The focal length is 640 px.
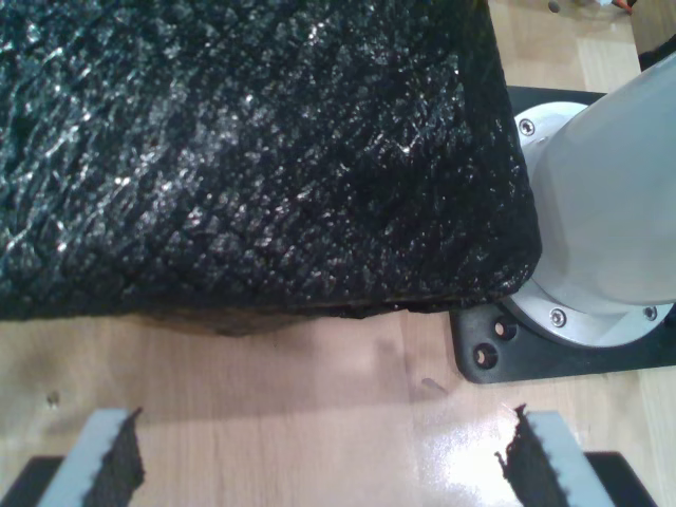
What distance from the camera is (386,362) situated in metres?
0.280

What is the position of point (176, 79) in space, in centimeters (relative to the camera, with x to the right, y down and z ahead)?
(-4.4, -4.8, 17.6)

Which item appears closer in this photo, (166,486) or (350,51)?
(350,51)

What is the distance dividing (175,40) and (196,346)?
122mm

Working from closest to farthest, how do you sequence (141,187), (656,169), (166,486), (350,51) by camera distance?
(141,187)
(350,51)
(656,169)
(166,486)

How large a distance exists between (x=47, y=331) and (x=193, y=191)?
0.351ft

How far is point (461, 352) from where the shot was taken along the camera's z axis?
0.947 feet

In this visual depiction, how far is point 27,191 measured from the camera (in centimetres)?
15.8

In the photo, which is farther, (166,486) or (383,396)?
(383,396)

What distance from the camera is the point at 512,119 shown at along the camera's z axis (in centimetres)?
22.4

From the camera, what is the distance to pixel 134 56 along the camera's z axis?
17.4 centimetres

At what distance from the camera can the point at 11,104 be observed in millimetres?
161

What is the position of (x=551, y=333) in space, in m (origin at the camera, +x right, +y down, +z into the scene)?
(0.097, 0.034, 0.294)

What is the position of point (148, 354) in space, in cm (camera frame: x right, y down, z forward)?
(-7.3, 3.7, 24.9)

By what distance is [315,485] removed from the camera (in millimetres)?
259

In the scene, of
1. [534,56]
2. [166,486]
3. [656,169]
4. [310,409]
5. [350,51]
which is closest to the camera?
[350,51]

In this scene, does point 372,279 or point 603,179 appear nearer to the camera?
point 372,279

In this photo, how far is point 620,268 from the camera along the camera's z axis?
0.255 m

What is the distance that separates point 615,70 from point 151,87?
28.5 centimetres

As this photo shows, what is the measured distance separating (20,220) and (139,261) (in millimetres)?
29

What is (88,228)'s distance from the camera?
16.1 centimetres

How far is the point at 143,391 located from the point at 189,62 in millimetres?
128

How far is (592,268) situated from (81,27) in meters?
0.207
